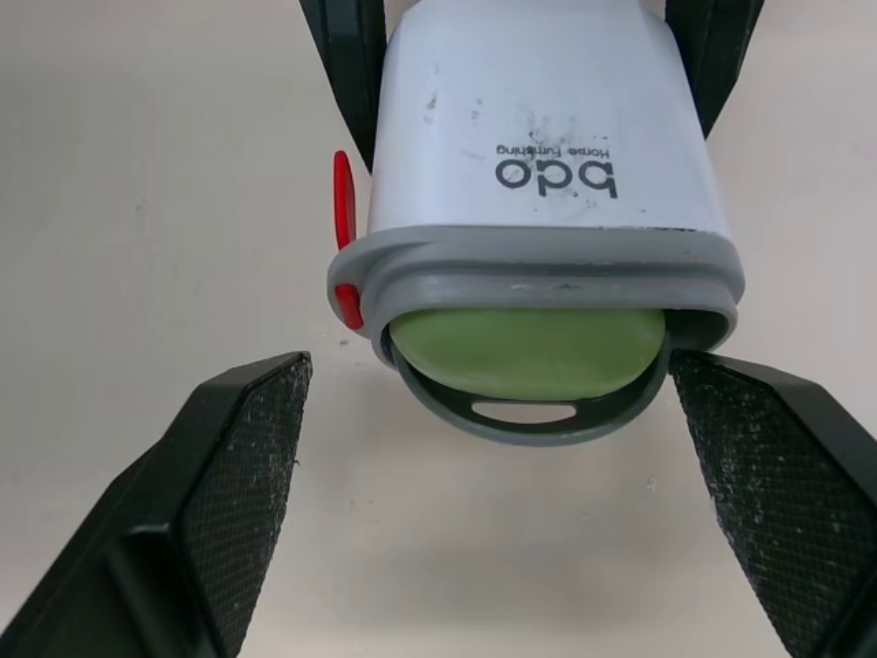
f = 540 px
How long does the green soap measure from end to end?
Approx. 0.041 m.
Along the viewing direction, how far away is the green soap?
Approx. 0.087 m.
